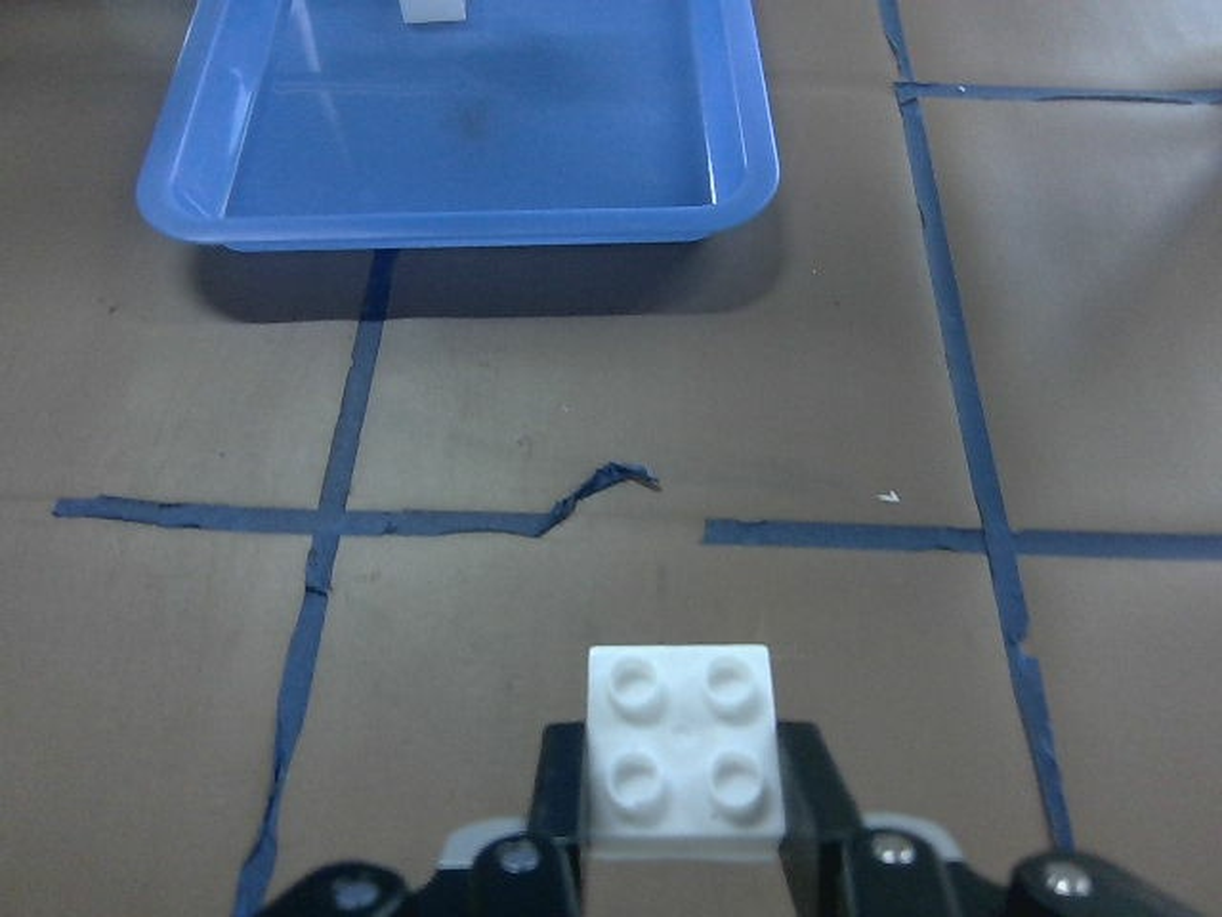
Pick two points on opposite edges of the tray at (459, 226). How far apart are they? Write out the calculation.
Real size: about 26.7 cm
Opposite edges: (155, 126), (772, 126)
Size in the image = 772 - 155 = 617 px
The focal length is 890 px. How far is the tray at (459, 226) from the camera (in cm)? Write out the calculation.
Distance from the camera = focal length * real size / size in the image = 890 * 26.7 / 617 = 38.5 cm
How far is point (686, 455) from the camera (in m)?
0.34
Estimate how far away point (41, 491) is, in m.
0.33
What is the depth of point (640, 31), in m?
0.46
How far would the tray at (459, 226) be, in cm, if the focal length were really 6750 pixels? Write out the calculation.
Distance from the camera = focal length * real size / size in the image = 6750 * 26.7 / 617 = 292.1 cm
